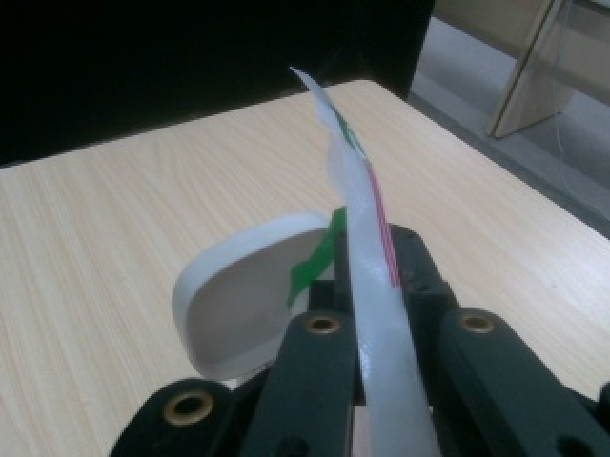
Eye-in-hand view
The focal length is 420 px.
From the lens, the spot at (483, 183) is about 47.7 centimetres away.
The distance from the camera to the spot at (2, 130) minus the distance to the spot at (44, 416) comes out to 40.9 centimetres.
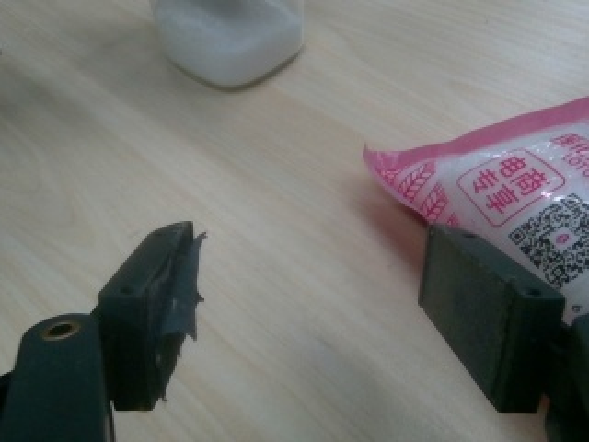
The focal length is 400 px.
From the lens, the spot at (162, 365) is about 7.5 centimetres away.
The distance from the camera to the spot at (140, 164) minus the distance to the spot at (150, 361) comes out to 12.8 centimetres.
